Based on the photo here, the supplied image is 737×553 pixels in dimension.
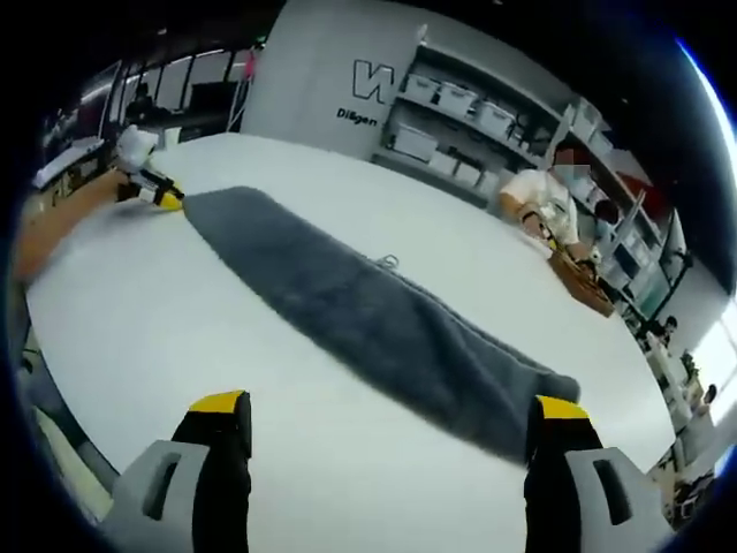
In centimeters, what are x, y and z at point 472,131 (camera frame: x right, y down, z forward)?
(100.6, -169.9, 214.6)

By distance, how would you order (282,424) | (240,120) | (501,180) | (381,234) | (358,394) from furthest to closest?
(240,120) > (501,180) > (381,234) > (358,394) > (282,424)

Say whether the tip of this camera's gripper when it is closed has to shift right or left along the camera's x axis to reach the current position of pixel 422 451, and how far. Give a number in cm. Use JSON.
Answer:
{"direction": "right", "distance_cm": 2.7}

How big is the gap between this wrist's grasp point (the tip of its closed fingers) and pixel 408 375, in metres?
0.12

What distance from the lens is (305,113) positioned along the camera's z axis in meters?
2.12

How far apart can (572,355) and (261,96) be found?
323.3 cm

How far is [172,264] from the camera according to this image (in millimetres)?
235

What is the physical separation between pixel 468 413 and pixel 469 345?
3.69 inches

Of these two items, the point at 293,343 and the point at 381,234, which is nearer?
the point at 293,343

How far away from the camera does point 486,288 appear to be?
0.46 meters

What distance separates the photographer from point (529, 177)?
42.52 inches

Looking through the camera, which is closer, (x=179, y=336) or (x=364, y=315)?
(x=179, y=336)

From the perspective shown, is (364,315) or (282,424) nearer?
(282,424)

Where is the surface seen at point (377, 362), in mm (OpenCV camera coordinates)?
(-4, 78, 242)

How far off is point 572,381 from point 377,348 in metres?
0.29

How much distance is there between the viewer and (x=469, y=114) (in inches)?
67.03

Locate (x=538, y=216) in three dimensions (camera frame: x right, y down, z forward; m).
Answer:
(0.783, -0.352, 0.994)

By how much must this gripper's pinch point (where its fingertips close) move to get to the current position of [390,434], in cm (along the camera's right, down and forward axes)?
(-0.2, 7.9, 6.4)

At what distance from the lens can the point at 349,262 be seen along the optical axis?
35.2 centimetres

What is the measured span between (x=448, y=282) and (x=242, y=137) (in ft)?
3.66

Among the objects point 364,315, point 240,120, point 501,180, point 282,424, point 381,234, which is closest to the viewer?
point 282,424

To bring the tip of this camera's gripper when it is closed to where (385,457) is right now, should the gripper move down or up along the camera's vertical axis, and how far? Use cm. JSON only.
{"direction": "down", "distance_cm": 9.2}

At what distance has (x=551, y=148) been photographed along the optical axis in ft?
5.11

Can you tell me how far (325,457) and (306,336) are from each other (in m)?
0.12

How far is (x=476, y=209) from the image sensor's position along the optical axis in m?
1.04

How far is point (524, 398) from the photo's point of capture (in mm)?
246

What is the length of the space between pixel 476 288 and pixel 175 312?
0.48 metres
